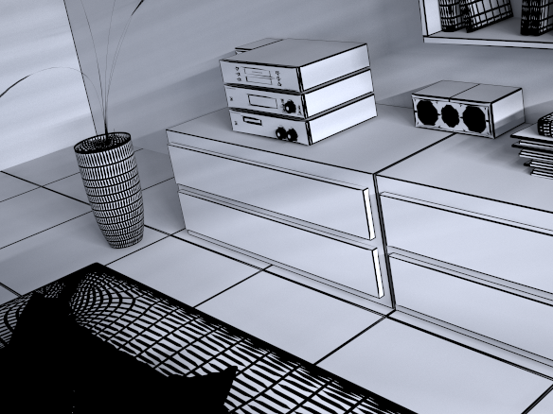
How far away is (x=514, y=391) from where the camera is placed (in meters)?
2.12

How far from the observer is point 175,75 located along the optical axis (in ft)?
13.7

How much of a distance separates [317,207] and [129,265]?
94 cm

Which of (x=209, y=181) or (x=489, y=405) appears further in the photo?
(x=209, y=181)

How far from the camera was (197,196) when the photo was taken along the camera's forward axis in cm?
326

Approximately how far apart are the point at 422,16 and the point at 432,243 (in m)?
0.67

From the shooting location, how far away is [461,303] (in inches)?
91.4

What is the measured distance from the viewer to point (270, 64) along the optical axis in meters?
2.77

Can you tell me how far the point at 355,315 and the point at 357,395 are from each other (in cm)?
132

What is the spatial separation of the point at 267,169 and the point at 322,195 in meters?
0.27

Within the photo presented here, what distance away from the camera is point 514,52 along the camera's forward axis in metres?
2.55

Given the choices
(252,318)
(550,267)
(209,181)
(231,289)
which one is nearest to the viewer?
(550,267)

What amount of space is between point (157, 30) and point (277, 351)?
9.73 ft

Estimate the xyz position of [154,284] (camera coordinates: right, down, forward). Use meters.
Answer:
(-0.43, 0.27, 3.09)

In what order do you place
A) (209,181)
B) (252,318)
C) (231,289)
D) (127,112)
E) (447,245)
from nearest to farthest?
(447,245) < (252,318) < (231,289) < (209,181) < (127,112)

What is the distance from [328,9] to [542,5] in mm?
1137

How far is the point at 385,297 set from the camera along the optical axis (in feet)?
8.57

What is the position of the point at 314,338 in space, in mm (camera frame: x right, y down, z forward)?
(116, 388, 2538)

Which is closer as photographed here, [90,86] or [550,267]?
[550,267]

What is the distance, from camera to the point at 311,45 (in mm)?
2956

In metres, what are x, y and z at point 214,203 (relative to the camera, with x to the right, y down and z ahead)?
(-0.23, -0.02, 3.16)

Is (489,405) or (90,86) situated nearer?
(489,405)

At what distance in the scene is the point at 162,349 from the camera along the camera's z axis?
1537mm
